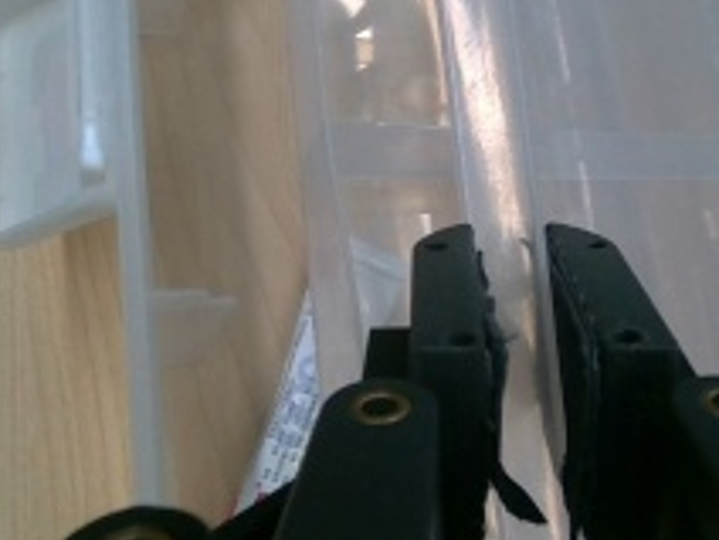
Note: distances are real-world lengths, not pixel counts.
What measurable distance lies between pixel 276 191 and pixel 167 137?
0.138 ft

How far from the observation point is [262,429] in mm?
254

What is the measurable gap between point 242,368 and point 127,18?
127mm

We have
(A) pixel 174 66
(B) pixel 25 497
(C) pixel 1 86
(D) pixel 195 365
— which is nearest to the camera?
(C) pixel 1 86

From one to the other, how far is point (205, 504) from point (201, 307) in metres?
0.110

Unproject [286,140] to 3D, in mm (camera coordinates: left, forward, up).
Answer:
(27, 282, 49)

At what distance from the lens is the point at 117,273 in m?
0.254

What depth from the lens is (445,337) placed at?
0.081 metres

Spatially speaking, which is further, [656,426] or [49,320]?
[49,320]

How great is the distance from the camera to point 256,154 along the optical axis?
277 millimetres

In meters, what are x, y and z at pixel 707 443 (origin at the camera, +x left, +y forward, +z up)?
(-0.031, 0.063, -0.015)

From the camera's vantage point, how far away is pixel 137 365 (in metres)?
0.143

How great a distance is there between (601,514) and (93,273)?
20.8cm

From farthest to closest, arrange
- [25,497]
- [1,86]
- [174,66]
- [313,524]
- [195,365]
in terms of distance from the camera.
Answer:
[174,66] → [195,365] → [25,497] → [1,86] → [313,524]

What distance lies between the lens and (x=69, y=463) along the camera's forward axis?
0.777 feet

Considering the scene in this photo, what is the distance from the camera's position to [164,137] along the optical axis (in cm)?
26.9

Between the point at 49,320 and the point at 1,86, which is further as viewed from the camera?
the point at 49,320

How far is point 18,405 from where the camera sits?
0.778 ft

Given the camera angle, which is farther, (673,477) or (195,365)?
(195,365)

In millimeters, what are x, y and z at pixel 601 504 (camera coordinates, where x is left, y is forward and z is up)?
(-26, 79, -25)

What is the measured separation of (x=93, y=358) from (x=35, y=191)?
7.9 cm

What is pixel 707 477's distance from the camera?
0.060 metres

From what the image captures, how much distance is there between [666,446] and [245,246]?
211mm
